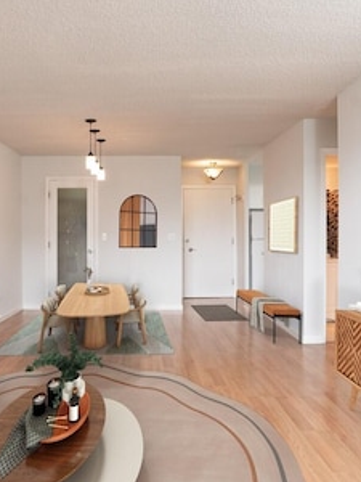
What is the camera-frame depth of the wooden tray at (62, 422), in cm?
185.7
